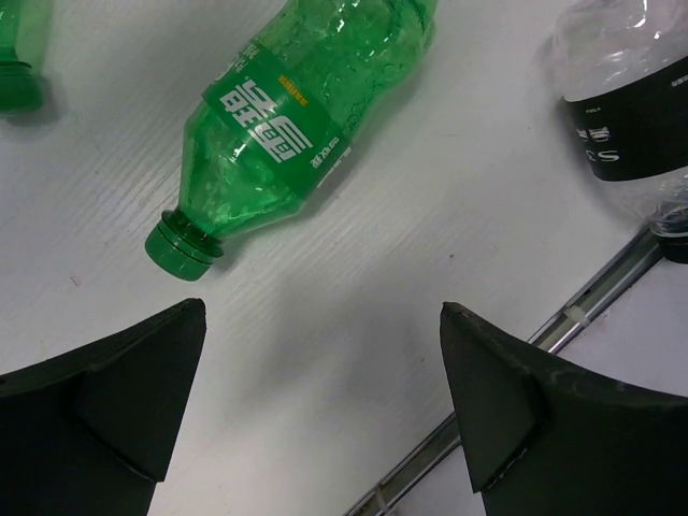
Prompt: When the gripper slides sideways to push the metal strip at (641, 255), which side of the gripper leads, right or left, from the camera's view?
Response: Right.

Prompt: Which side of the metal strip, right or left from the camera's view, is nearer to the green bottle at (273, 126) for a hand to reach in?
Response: Left.

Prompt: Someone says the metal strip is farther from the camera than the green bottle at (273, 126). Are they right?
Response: Yes.

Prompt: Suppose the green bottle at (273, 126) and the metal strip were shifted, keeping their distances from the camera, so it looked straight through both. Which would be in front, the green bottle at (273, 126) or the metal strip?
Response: The green bottle.

